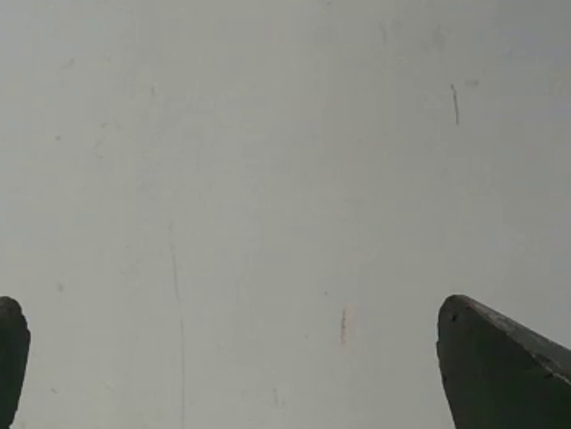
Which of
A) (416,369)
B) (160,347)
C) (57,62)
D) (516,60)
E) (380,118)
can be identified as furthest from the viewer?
(57,62)

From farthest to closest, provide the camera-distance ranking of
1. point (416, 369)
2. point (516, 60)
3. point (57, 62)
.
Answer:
1. point (57, 62)
2. point (516, 60)
3. point (416, 369)

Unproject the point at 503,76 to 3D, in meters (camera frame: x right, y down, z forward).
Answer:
(0.118, -0.075, 0.389)

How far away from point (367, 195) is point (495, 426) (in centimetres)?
29.5

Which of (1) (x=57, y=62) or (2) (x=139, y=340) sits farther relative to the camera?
(1) (x=57, y=62)

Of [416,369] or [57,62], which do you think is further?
[57,62]

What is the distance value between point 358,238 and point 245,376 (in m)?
0.106

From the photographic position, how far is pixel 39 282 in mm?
536

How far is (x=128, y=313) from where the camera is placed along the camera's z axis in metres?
0.478

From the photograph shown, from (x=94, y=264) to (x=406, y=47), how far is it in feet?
0.880

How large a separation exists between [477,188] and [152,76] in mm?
277

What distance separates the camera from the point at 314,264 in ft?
1.359

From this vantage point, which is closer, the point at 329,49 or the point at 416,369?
the point at 416,369

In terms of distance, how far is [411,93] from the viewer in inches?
16.40

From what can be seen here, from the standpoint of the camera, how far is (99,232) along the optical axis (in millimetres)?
518

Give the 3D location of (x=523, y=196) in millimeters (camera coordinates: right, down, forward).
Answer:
(120, -9, 364)

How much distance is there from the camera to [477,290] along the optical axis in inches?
14.20

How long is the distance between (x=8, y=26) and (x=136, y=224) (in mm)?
310

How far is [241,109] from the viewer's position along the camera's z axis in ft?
1.579

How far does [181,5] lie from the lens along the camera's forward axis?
54.8cm

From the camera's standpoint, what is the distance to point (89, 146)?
1.818 feet

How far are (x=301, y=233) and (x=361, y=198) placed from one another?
0.140 feet

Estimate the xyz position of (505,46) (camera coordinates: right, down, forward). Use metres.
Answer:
(0.120, -0.093, 0.395)
